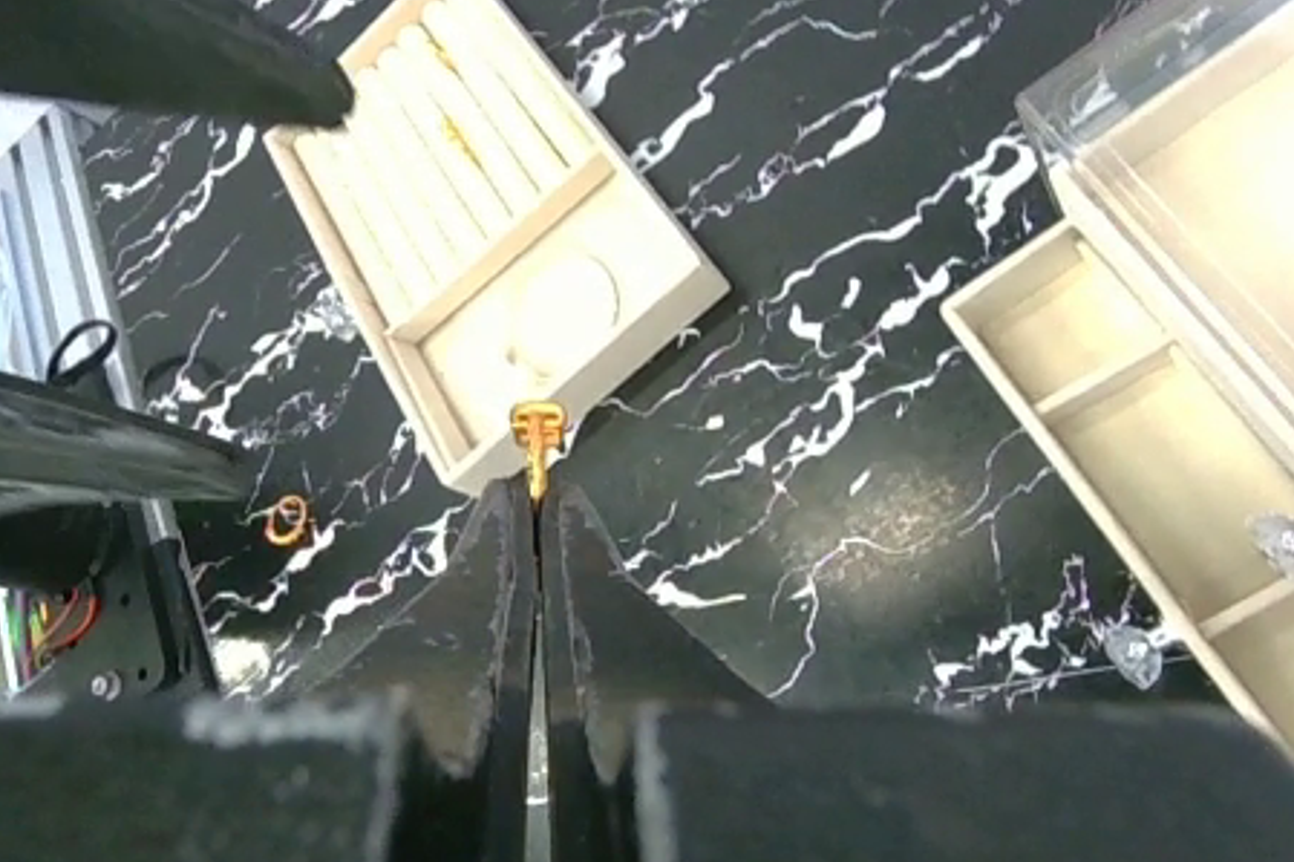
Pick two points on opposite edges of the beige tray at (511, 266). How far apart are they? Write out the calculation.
True span ≈ 13.4 cm
Opposite edges: (355, 313), (593, 121)
Span in the image = √((593 - 355)² + (313 - 121)²) = 306 px
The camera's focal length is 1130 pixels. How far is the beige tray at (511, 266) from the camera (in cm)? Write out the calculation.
Distance = focal length · true span / span in the image = 1130 · 13.4 / 306 = 49.5 cm
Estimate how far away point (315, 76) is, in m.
0.15
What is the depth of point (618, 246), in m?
0.46
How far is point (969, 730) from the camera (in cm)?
3.4
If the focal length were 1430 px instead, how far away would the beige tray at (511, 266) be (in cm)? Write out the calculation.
Distance = focal length · true span / span in the image = 1430 · 13.4 / 306 = 62.6 cm
